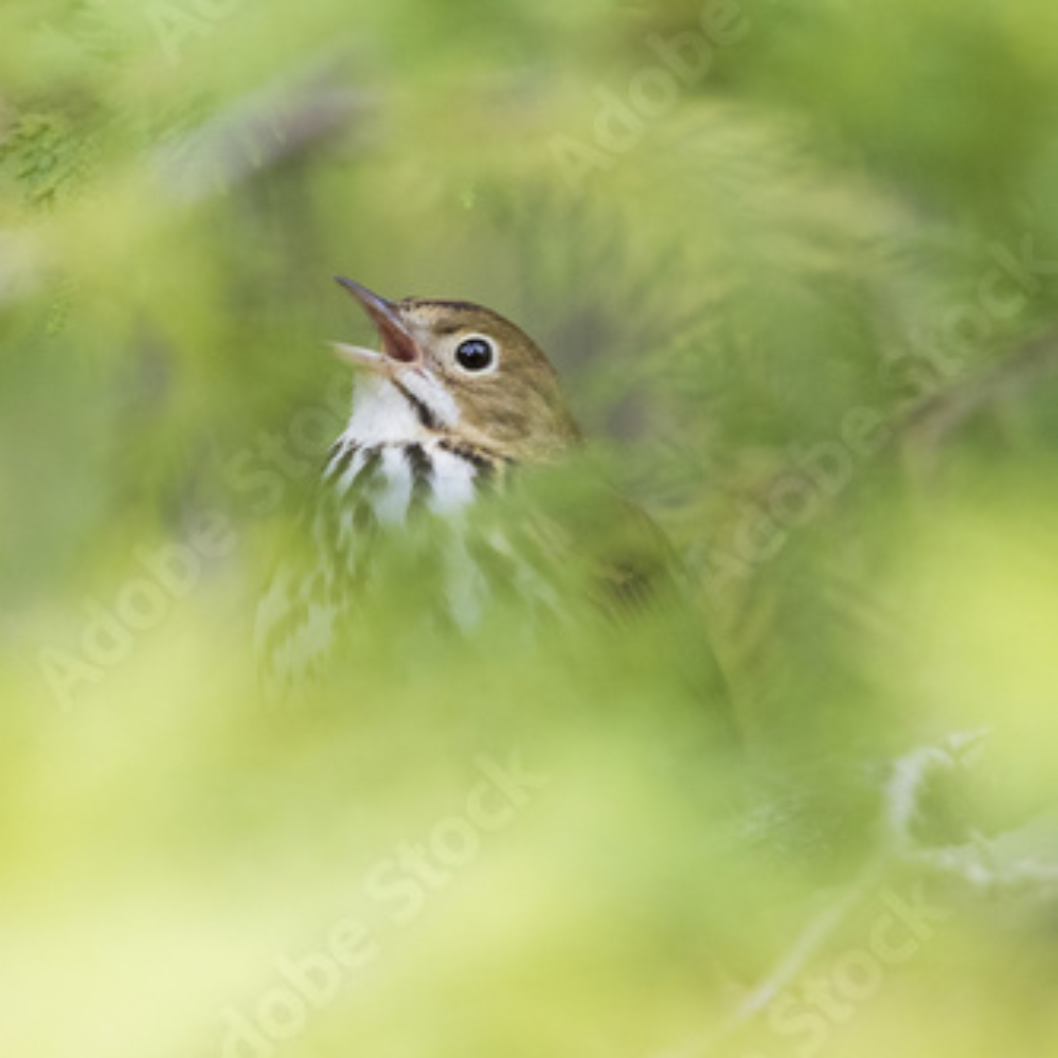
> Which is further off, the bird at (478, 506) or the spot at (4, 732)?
The bird at (478, 506), by depth.
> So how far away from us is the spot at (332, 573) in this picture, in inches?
Roughly 13.6in.
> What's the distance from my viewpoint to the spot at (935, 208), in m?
Around 0.316m.
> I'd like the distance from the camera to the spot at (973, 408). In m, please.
The camera is 0.315m from the spot at (973, 408).
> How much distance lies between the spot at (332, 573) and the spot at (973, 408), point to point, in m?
About 0.076m.
